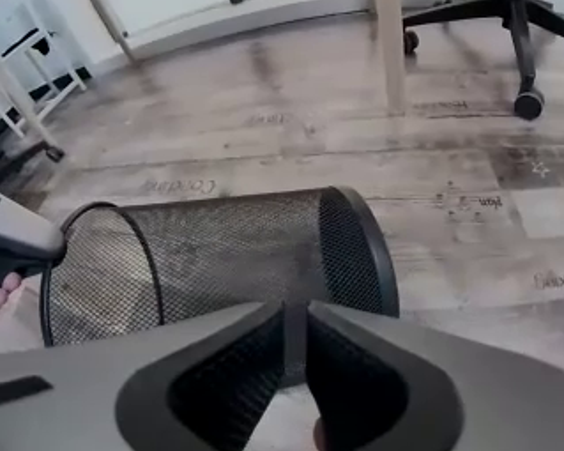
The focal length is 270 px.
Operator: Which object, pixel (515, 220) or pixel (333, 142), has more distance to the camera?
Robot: pixel (333, 142)
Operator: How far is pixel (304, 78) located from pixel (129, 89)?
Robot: 32.2 inches
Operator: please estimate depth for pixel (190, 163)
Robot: 23.4 inches
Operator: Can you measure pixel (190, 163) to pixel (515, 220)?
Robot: 25.4 inches
